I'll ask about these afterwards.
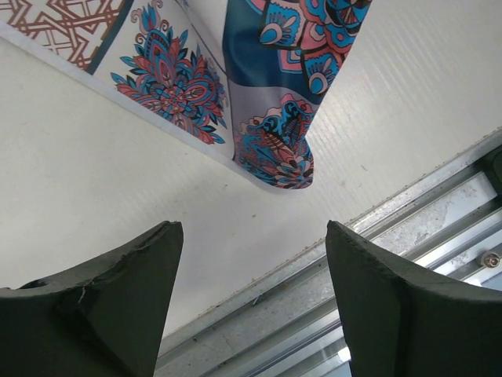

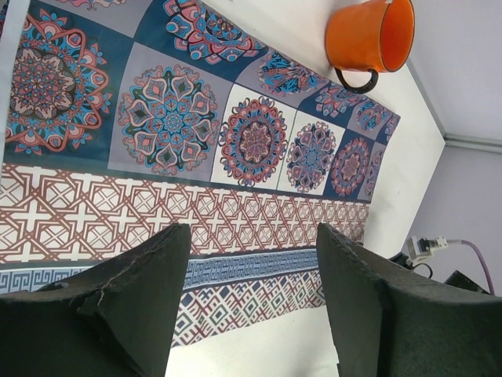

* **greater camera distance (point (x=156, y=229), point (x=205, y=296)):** point (x=205, y=296)
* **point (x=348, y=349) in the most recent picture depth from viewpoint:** 9.8cm
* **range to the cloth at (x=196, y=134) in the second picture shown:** 33.2cm
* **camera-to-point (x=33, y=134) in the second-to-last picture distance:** 22.3cm
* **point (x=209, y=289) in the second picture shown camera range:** 40.6cm
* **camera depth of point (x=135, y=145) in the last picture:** 29.3cm
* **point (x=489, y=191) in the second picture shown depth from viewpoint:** 77.7cm
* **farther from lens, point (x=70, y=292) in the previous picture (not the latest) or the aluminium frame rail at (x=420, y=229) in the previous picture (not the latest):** the aluminium frame rail at (x=420, y=229) in the previous picture (not the latest)
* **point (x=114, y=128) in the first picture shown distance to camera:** 22.0cm
